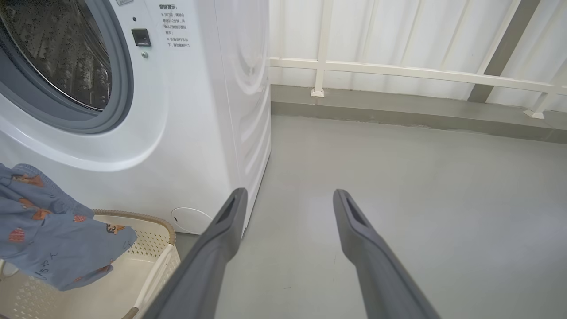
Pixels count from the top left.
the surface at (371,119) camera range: 969 millimeters
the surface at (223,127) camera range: 338 millimeters
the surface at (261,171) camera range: 643 millimeters
